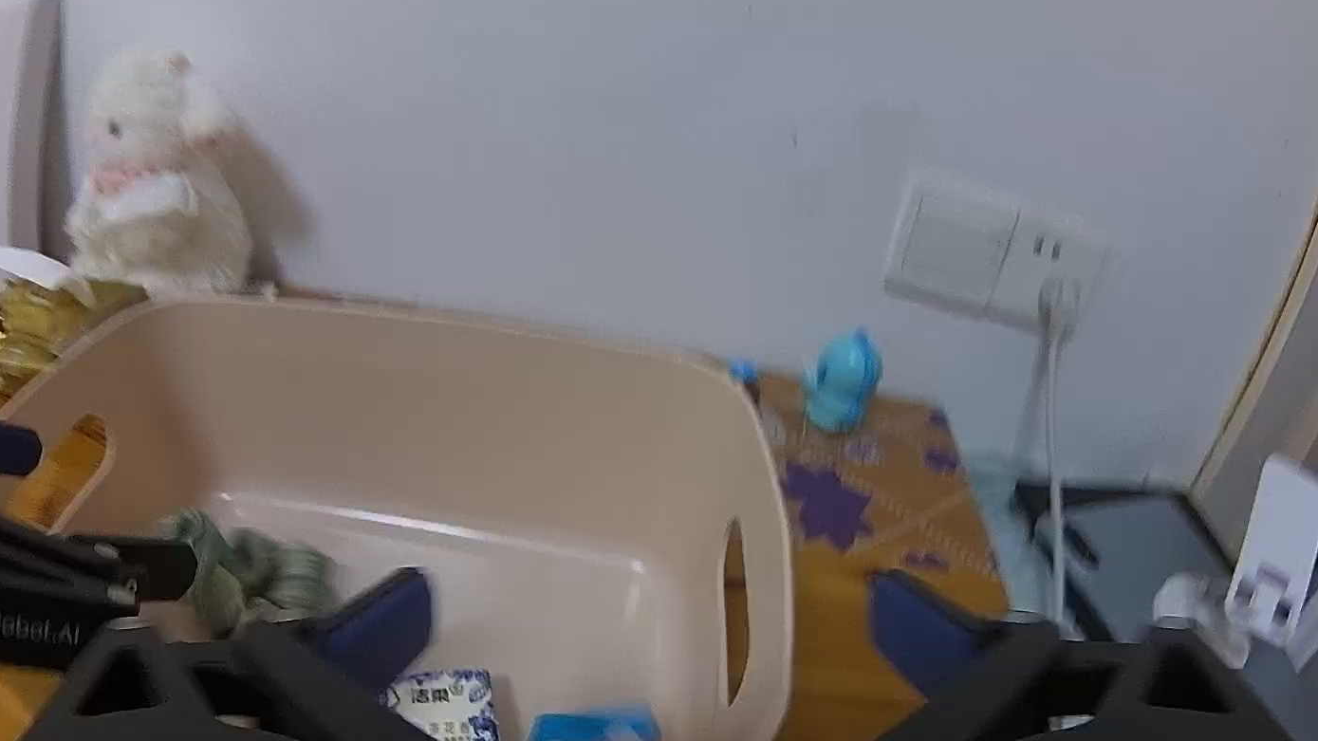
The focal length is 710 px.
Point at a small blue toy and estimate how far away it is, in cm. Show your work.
Location: (846, 377)
Edge pixels: (818, 429), (862, 331)
Span in pixels = √((862 − 818)² + (429 − 331)²) = 107 px
True span ≈ 7.7 cm
Distance from the camera = focal length × true span / span in pixels = 710 × 7.7 / 107 = 51.1 cm
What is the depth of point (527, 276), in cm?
54.5
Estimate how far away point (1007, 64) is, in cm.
41.7
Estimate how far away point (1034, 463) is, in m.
0.585
